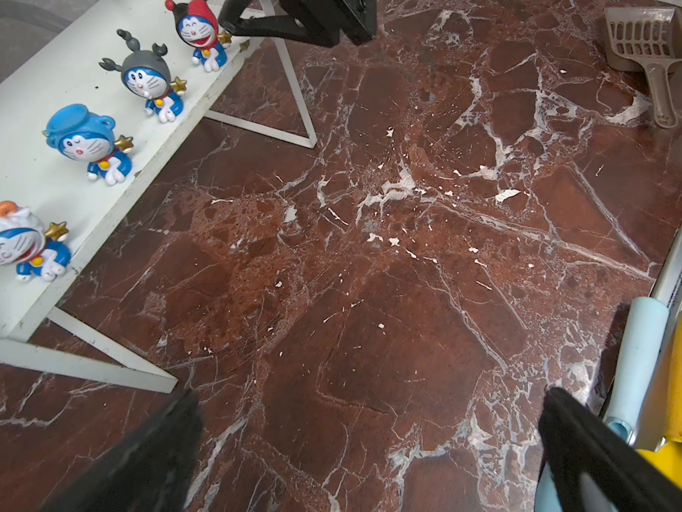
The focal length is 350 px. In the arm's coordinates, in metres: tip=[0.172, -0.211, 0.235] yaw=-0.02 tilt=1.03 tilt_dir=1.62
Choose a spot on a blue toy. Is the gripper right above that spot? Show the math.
Blue toy: at (78, 132)
Spot straight below the gripper: (399, 434)
Error right in the image: about -0.173 m
Error up in the image: about 0.139 m
Image right, in the arm's axes = (cos(yaw), sin(yaw)) = (cos(-0.02), sin(-0.02)) = (1.000, -0.020)
Image up, in the arm's axes = (-sin(yaw), cos(yaw)) = (0.020, 1.000)
Move = error right * image right + error up * image up = -0.173 * (1.000, -0.020) + 0.139 * (0.020, 1.000) = (-0.170, 0.142) m
Goal = tip + move = (0.172, -0.211) + (-0.170, 0.142) = (0.002, -0.069) m
Distance to move = sqrt((-0.170)^2 + 0.142^2) = 0.222 m
Lined up (within 0.02 m)? 0.222 >= 0.02, so no
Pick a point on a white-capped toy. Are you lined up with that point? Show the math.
White-capped toy: at (5, 235)
Spot straight below the gripper: (399, 434)
Error right in the image: about -0.189 m
Error up in the image: about 0.078 m
Image right, in the arm's axes = (cos(yaw), sin(yaw)) = (cos(-0.02), sin(-0.02)) = (1.000, -0.020)
Image up, in the arm's axes = (-sin(yaw), cos(yaw)) = (0.020, 1.000)
Move = error right * image right + error up * image up = -0.189 * (1.000, -0.020) + 0.078 * (0.020, 1.000) = (-0.187, 0.082) m
Goal = tip + move = (0.172, -0.211) + (-0.187, 0.082) = (-0.015, -0.129) m
Distance to move = sqrt((-0.187)^2 + 0.082^2) = 0.204 m
Lined up (within 0.02 m)? 0.204 >= 0.02, so no
